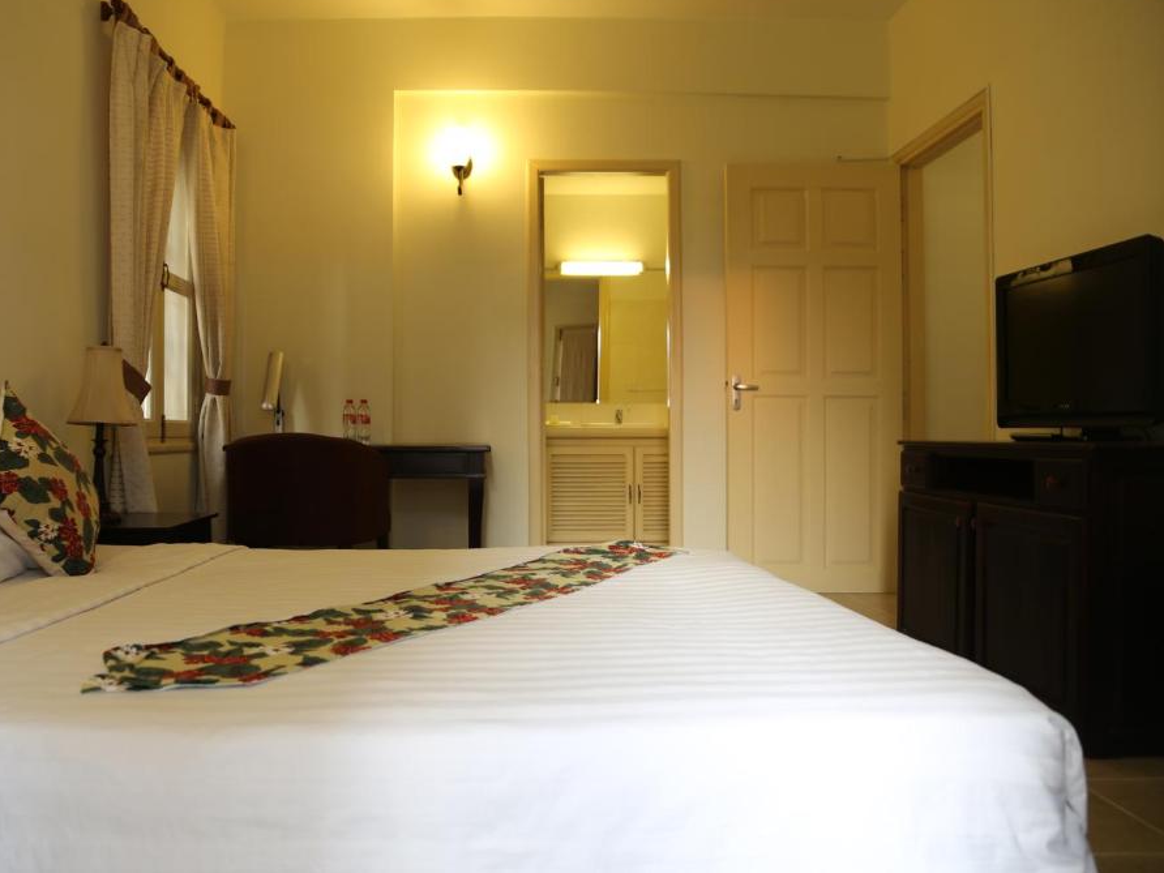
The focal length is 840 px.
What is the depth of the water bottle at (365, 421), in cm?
430.5
